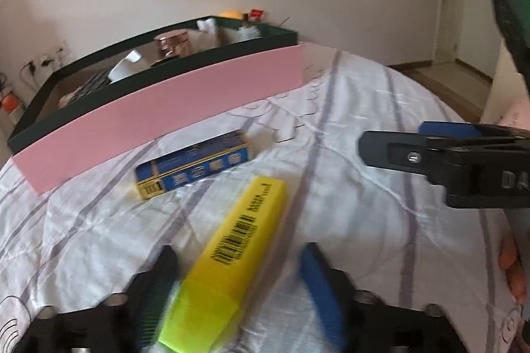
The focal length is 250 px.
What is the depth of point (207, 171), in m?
0.162
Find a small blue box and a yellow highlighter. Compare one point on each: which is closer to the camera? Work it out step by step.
Small blue box: pixel (187, 165), depth ≈ 15.5 cm
Yellow highlighter: pixel (212, 293), depth ≈ 9.3 cm
Compare the depths: 9.3 < 15.5
Closer to the camera: yellow highlighter
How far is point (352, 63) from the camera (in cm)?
27.6
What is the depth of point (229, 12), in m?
1.016
